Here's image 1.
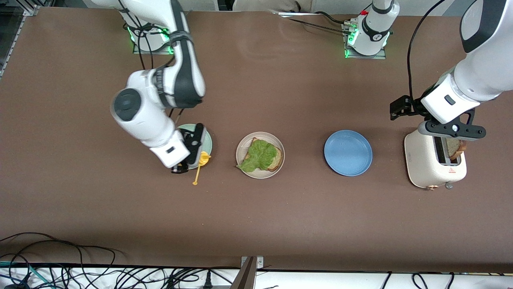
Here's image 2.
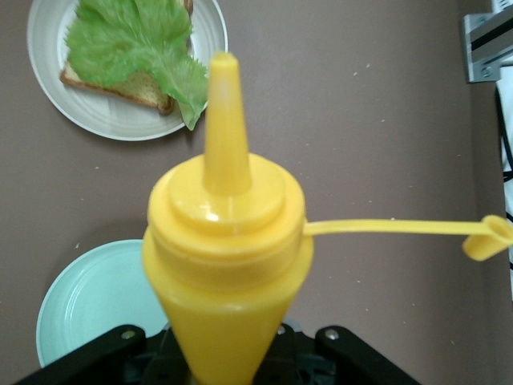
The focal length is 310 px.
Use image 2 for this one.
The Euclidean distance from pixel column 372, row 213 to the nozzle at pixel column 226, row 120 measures 34 cm.
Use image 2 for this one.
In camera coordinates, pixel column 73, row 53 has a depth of 31 cm.
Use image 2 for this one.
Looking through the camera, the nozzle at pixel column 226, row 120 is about 7 cm away.
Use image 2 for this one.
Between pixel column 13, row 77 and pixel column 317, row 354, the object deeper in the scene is pixel column 13, row 77.
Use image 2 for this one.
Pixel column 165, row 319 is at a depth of 35 cm.
